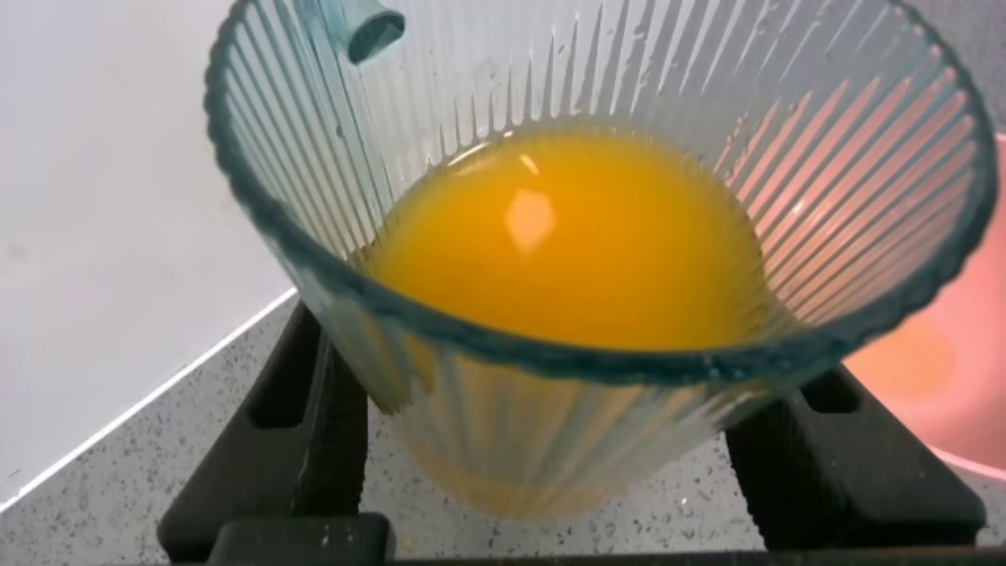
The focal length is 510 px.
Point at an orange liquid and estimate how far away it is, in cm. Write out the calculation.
Position in the image: (574, 235)
Edge pixels: (404, 209), (760, 266)
Apparent span = sqrt((760 - 404)^2 + (266 - 209)^2) = 361 px
Actual span ≈ 7.6 cm
Depth = focal length * actual span / apparent span = 510 * 7.6 / 361 = 10.7 cm
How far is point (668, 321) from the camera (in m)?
0.100
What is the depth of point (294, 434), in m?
0.072
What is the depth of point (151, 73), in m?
0.207
